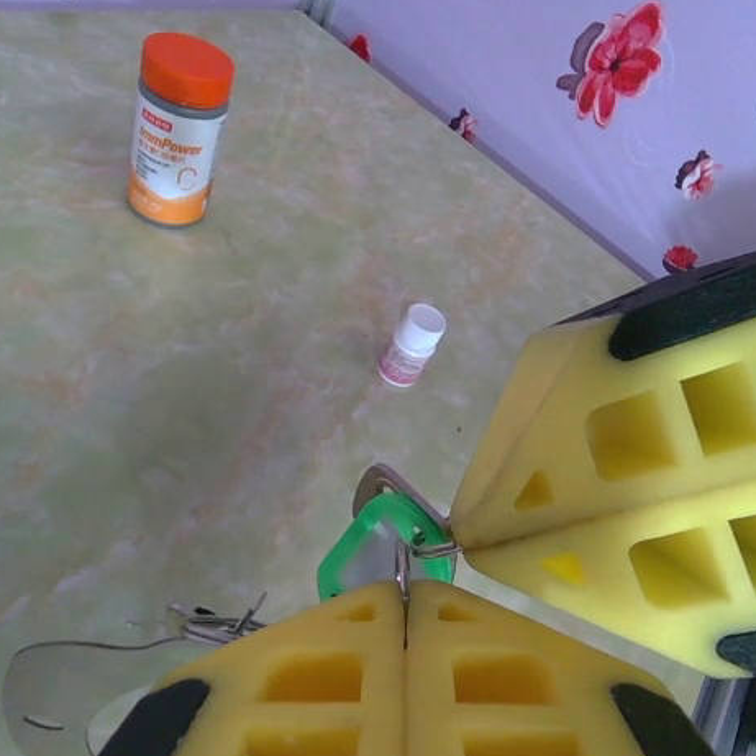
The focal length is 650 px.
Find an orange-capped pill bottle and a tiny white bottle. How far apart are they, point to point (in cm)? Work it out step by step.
Orange-capped pill bottle: at (182, 128), depth ≈ 37.6 cm
Tiny white bottle: at (409, 345), depth ≈ 39.4 cm
Difference in the image plane ≈ 18.3 cm
Depth difference = 39.4 - 37.6 = 1.8 cm
Distance = √(difference in the image plane² + depth difference²) = √(18.3² + 1.8²) = 18.4 cm
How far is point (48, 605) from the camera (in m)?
0.258
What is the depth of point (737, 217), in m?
0.627
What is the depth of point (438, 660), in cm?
6.9
